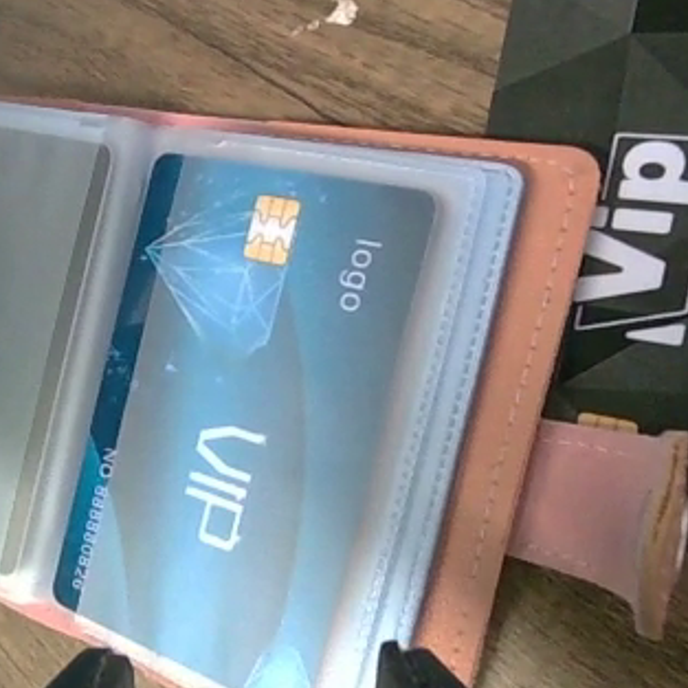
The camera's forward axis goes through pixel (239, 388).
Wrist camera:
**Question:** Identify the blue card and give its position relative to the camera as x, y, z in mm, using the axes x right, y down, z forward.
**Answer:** (0, 5, 144)

